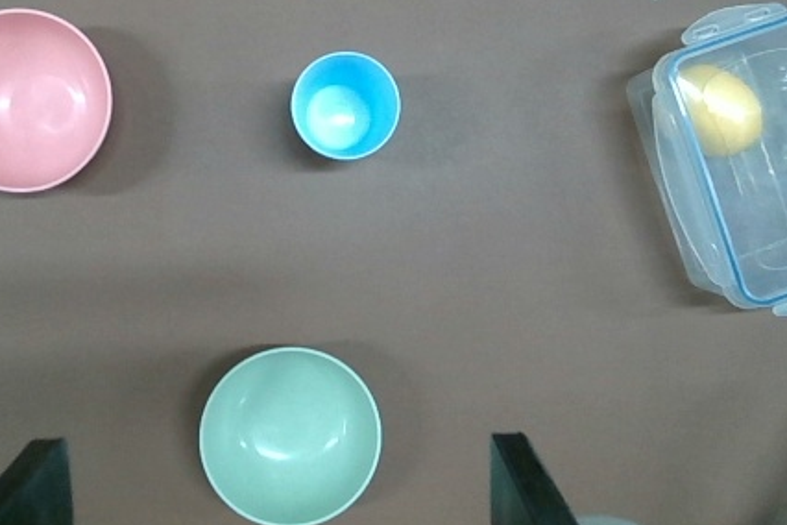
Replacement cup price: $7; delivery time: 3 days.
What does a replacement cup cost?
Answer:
It costs $7.
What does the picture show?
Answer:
A grey surface holds a pink bowl, a blue cup, a green bowl and a clear plastic container with a pale yellow round object in it, with dark gripper fingers at the bottom edge.
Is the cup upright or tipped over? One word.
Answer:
Upright
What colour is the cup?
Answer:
The cup is bright blue.
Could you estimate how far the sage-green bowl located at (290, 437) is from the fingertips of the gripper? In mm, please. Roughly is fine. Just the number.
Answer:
433
